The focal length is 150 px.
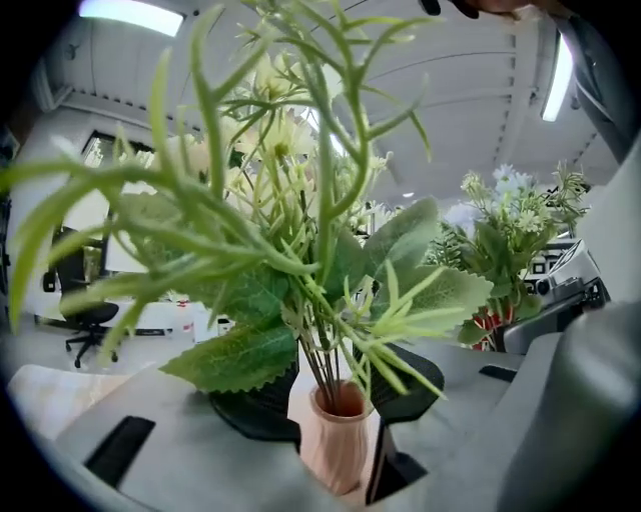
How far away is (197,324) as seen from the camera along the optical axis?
140.8cm

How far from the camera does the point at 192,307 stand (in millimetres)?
1419
